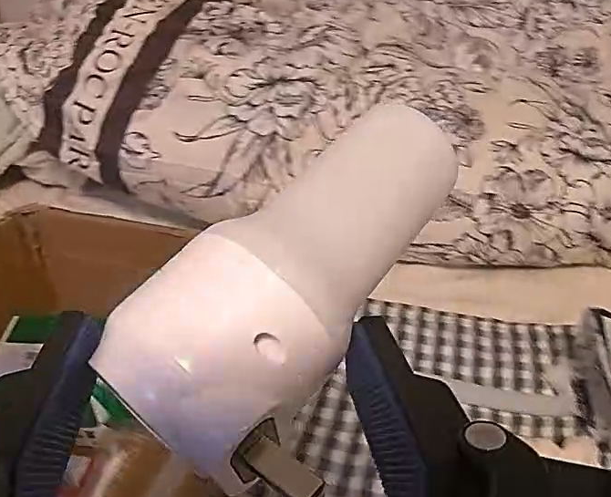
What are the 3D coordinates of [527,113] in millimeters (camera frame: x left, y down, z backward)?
(-265, -150, -615)

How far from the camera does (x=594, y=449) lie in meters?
0.37

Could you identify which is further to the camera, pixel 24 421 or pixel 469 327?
pixel 469 327

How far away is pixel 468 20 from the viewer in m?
0.73

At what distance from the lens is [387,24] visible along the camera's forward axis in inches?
27.10

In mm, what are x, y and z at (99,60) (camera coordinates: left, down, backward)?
(245, -225, -620)

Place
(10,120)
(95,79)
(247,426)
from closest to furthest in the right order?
(247,426) < (95,79) < (10,120)

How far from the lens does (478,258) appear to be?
595 millimetres

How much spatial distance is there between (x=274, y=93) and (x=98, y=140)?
8.50 inches

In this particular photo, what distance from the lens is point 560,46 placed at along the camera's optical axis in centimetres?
71.8

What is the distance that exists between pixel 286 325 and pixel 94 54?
630 mm

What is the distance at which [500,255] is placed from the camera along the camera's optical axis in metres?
0.59

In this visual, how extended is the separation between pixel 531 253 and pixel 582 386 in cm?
18.0

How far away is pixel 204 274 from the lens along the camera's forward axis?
0.344 feet

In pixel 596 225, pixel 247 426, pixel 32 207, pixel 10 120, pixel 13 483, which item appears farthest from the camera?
pixel 10 120

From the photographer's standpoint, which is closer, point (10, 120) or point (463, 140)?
point (463, 140)

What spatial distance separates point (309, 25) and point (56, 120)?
34.4 centimetres

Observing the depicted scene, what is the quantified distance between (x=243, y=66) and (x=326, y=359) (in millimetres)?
569

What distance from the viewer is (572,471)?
73mm

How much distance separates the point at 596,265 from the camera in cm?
59.8

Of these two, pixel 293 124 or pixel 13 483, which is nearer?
pixel 13 483

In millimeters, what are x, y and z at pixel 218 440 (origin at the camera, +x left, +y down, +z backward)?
(15, 35, -97)

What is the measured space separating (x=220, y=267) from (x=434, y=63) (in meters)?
0.64
